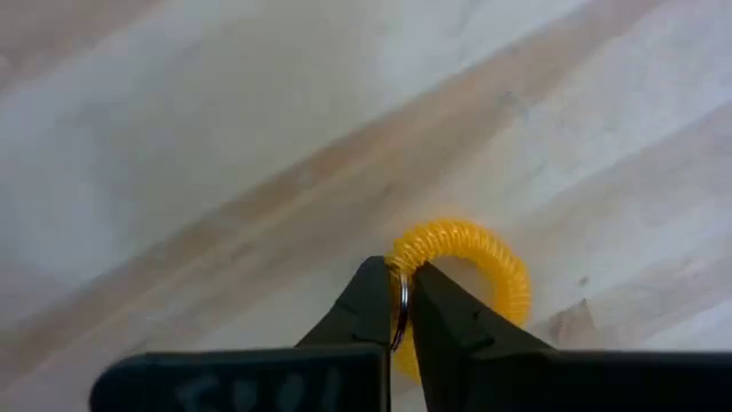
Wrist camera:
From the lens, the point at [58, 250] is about 8 centimetres away.
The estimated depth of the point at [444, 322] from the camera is 7 centimetres.
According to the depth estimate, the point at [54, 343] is 9 centimetres from the camera.
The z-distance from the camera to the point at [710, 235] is 10 centimetres.
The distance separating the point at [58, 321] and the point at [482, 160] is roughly 11 centimetres.
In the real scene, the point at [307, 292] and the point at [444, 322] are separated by 4 centimetres, point to point.
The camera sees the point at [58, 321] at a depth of 9 centimetres.
